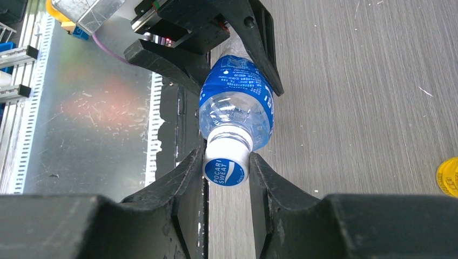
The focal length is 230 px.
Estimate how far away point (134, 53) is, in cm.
17.9
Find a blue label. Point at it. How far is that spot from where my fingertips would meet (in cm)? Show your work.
Where the fingertips would meet: pixel (225, 156), depth ≈ 14.9 cm
Blue label: pixel (224, 172), depth ≈ 13.6 cm
Ahead = object depth − fingertip depth = 13.6 − 14.9 = -1.3 cm
Right of the fingertips ≈ 0.0 cm
Down from the fingertips ≈ 0.8 cm
Straight-line distance = √(ahead² + right² + down²) = √((-1.3)² + 0.0² + 0.8²) = 1.5 cm
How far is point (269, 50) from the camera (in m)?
0.226
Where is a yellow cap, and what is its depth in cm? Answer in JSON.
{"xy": [447, 170], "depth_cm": 32.4}
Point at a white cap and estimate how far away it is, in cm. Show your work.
Pixel: (226, 158)
Edge pixels: (223, 186), (232, 125)
Span in the image = √((232 − 223)² + (186 − 125)²) = 62 px
Physical span ≈ 3.9 cm
Distance from the camera = focal length × physical span ÷ span in the image = 230 × 3.9 ÷ 62 = 14.5 cm
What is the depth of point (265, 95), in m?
0.186
